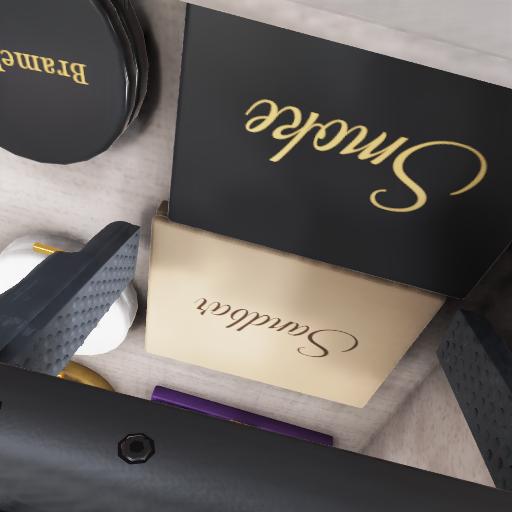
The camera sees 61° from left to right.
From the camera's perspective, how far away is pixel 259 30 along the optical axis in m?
0.102

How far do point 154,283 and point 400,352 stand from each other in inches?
3.91

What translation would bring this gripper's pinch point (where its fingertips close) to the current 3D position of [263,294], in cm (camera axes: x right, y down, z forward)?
(-1.0, 0.2, 0.9)

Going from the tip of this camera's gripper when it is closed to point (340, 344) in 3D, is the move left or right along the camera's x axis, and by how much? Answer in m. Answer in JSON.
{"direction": "right", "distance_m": 0.021}

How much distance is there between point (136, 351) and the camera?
0.730 feet

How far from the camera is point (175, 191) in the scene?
0.136 m

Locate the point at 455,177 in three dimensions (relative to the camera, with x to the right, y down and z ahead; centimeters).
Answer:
(5.4, -2.1, 11.8)

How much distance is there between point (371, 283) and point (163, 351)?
0.327ft

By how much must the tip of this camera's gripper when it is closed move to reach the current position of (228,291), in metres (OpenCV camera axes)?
(-0.023, 0.001, 0.011)

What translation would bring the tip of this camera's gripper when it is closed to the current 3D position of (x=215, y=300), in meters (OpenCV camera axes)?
(-0.029, 0.005, 0.015)

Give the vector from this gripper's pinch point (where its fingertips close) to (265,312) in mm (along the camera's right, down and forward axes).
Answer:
(-9, 9, 15)

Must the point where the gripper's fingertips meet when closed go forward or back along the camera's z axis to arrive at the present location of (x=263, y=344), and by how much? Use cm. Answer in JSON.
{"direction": "forward", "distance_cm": 2.8}

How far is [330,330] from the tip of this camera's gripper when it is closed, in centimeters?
2.8

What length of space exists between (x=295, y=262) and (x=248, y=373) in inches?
2.85

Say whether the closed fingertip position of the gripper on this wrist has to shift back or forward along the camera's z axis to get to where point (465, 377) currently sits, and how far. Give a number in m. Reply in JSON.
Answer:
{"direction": "back", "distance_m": 0.019}

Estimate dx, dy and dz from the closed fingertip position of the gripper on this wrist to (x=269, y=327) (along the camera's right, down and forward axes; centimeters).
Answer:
(-0.8, 1.6, 2.0)

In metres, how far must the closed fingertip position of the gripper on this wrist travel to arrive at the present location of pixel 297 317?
0.018

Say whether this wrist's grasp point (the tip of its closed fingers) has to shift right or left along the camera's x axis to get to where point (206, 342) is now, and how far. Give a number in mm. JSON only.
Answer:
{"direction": "left", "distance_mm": 34}

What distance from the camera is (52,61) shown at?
11.1cm

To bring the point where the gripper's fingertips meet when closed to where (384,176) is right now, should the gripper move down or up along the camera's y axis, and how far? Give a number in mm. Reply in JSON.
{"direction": "up", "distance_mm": 34}
